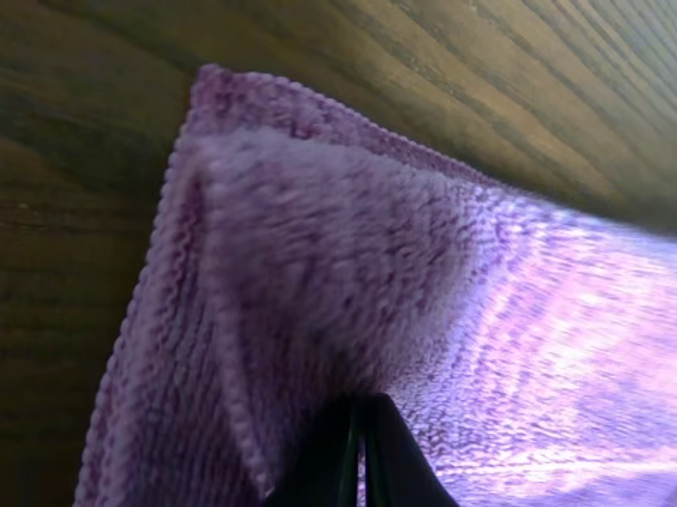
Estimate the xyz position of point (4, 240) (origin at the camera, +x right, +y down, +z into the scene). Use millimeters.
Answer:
(-45, -2, 63)

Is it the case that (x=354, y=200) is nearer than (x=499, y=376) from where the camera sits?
Yes

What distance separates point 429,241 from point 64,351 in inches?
2.85

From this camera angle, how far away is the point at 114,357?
7.2cm

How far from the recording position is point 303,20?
0.087 m

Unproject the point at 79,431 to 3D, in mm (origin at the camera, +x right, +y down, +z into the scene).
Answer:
(-39, 27, 70)

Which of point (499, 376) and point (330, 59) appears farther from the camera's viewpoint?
point (499, 376)

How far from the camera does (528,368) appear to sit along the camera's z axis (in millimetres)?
129

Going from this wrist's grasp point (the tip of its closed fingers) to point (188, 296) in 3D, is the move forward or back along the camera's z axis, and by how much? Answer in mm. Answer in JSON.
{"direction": "back", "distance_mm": 20}

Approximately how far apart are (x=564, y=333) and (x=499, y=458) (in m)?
0.042

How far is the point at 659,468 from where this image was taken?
18.5 cm

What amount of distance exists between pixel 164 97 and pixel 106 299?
1.29 inches

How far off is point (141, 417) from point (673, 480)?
22.9cm

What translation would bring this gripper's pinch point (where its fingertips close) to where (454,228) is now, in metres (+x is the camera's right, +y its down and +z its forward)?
(0.025, -0.040, 0.013)

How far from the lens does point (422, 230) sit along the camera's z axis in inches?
4.02

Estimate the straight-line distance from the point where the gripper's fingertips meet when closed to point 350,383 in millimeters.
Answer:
7

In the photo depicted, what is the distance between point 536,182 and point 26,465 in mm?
138

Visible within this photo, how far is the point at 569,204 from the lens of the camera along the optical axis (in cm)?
15.2

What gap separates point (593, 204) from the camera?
0.532 feet

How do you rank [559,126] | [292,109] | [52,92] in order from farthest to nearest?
[559,126] > [292,109] > [52,92]

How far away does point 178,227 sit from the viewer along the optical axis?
74 millimetres

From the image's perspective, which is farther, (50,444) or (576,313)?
(576,313)

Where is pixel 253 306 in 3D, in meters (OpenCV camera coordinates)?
(-0.015, 0.009, 0.082)

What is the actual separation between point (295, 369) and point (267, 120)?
0.047m

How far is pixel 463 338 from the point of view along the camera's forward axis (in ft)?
0.371

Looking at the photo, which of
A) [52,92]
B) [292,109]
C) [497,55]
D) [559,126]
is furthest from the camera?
[559,126]

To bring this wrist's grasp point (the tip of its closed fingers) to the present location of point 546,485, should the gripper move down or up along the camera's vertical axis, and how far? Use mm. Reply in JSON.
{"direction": "down", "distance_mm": 40}
